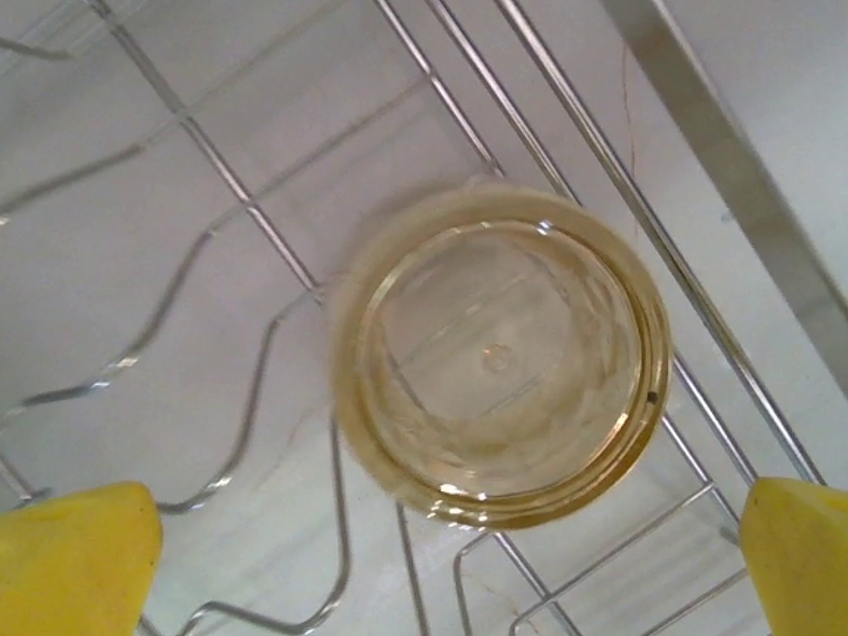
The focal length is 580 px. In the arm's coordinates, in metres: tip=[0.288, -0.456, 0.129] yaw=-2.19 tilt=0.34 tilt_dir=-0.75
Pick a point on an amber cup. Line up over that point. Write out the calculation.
Amber cup: at (500, 357)
Where the gripper would land: (448, 511)
Offset right in the image ≈ 0.023 m
Offset up in the image ≈ 0.002 m
Image right, in the arm's axes = (cos(yaw), sin(yaw)) = (cos(-2.19), sin(-2.19)) = (-0.580, -0.814)
Image up, in the arm's axes = (-sin(yaw), cos(yaw)) = (0.814, -0.580)
Move = offset right × image right + offset up × image up = 0.023 × (-0.580, -0.814) + 0.002 × (0.814, -0.580) = (-0.012, -0.020) m
Goal = tip + move = (0.288, -0.456) + (-0.012, -0.020) = (0.276, -0.476) m
Distance to move = √((-0.012)² + (-0.020)²) = 0.023 m
Lined up before the move (within 0.02 m)? 0.023 ≥ 0.02, so no
